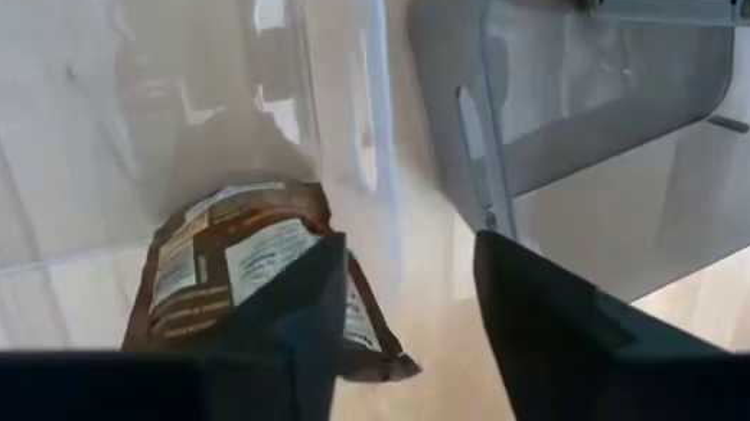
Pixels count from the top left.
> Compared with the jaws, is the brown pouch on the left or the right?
left
